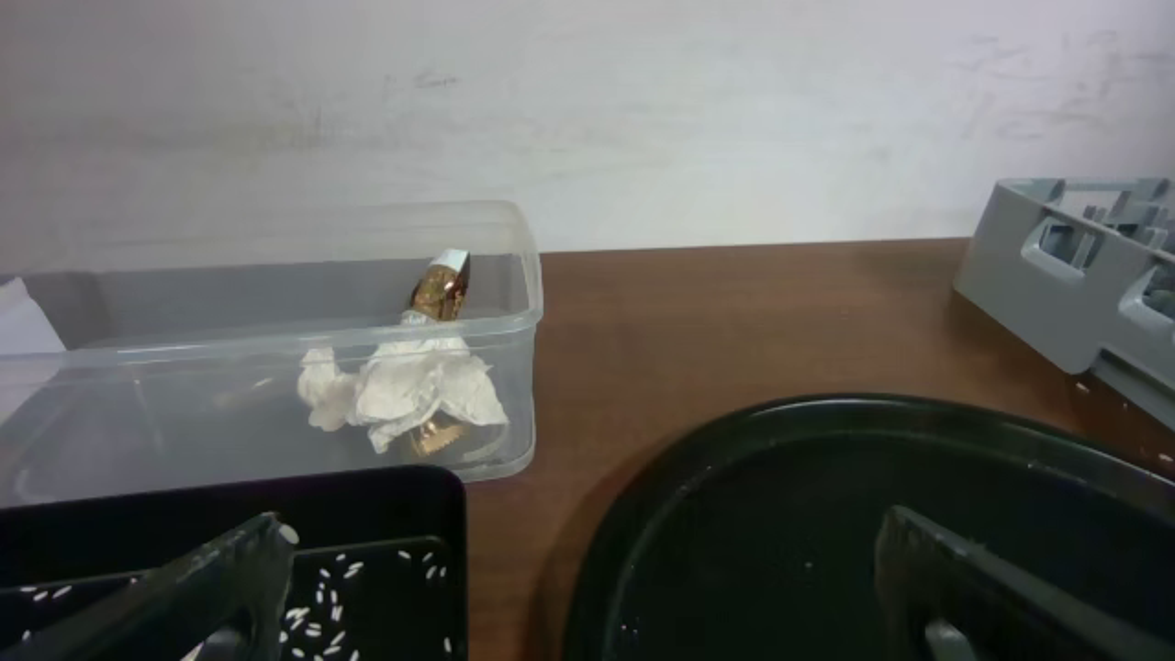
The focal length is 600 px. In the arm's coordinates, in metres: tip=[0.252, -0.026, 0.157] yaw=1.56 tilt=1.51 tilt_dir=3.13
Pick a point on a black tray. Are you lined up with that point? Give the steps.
Black tray: at (727, 570)
Where the gripper would land if lowered vertically: below the image
Offset right in the image ≈ 0.071 m
Offset up in the image ≈ 0.127 m
Image right, in the arm's axes = (cos(yaw), sin(yaw)) = (cos(1.56), sin(1.56)) = (0.011, 1.000)
Image up, in the arm's axes = (-sin(yaw), cos(yaw)) = (-1.000, 0.011)
Move = offset right × image right + offset up × image up = 0.071 × (0.011, 1.000) + 0.127 × (-1.000, 0.011) = (-0.126, 0.072) m
Goal = tip + move = (0.252, -0.026) + (-0.126, 0.072) = (0.126, 0.046) m
Length of the move = √((-0.126)² + 0.072²) = 0.145 m
Lined up (within 0.02 m)? 0.145 ≥ 0.02, so no
